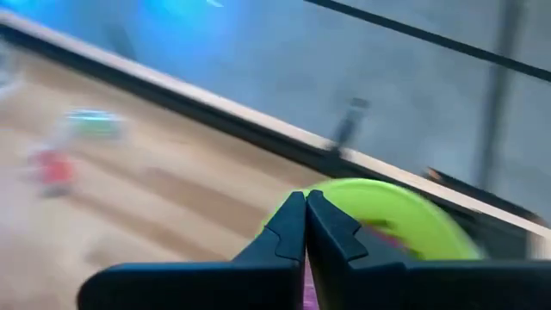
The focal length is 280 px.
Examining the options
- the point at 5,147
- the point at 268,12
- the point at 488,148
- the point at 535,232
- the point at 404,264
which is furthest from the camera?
the point at 268,12

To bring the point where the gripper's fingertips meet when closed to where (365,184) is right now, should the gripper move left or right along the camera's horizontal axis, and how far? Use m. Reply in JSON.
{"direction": "right", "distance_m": 0.049}

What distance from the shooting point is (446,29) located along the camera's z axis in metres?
1.611

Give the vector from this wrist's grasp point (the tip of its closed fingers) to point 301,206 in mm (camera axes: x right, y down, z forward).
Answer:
(-4, -3, -21)

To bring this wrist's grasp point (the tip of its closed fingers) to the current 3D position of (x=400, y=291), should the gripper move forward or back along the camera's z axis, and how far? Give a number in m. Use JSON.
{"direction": "back", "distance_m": 0.072}

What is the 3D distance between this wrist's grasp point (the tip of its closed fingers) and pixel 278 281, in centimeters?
7.5

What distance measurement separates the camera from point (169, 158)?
1.052 ft

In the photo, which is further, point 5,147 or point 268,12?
point 268,12

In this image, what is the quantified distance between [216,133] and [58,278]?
213mm

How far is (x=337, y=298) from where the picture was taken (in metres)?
0.065

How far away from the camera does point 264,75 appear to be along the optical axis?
142.1cm

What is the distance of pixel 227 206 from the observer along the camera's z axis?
30.2 cm

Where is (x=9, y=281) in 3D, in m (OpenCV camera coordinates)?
(-0.261, 0.121, 0.267)

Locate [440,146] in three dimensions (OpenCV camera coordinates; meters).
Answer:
(0.746, -0.039, 1.299)

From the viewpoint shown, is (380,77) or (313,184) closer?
(313,184)

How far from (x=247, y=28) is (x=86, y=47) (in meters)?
1.309

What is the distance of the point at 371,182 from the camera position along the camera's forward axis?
0.197 meters

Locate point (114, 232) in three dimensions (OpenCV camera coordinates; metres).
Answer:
(-0.172, 0.081, 0.287)

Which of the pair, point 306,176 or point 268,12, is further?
point 268,12

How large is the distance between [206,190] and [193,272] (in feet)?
0.930

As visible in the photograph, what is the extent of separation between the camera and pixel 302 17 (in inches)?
62.84

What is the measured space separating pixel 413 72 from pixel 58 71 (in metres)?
1.525

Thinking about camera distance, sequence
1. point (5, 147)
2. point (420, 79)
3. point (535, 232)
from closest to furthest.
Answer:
point (535, 232) → point (5, 147) → point (420, 79)

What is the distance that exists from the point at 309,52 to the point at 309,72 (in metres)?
0.134

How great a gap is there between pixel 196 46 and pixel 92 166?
1341 millimetres

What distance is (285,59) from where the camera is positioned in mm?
1465

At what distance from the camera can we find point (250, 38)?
59.83 inches
